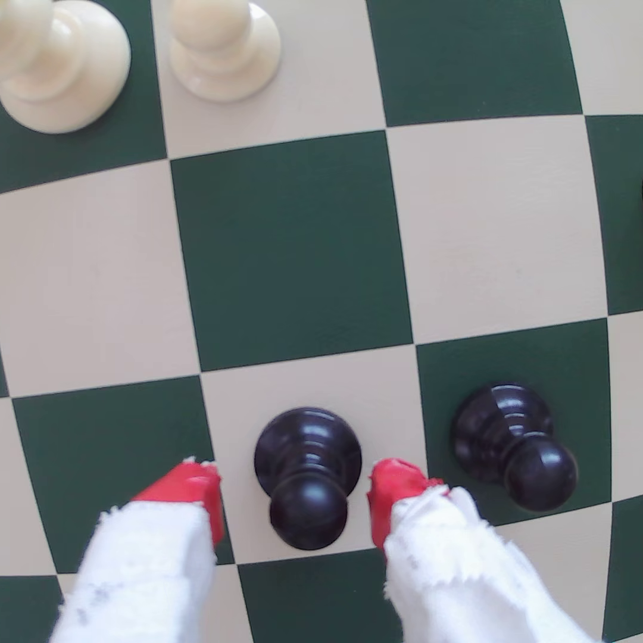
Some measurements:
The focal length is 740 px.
Q: Scrolling through this picture from its upper end, which of the black pawn @ (x=302, y=467) or the dark green square @ (x=286, y=206) do you come across first?
A: the dark green square
Q: Scanning this photo from bottom to top, which of the black pawn @ (x=302, y=467) or the dark green square @ (x=286, y=206) do you reach last?
A: the dark green square
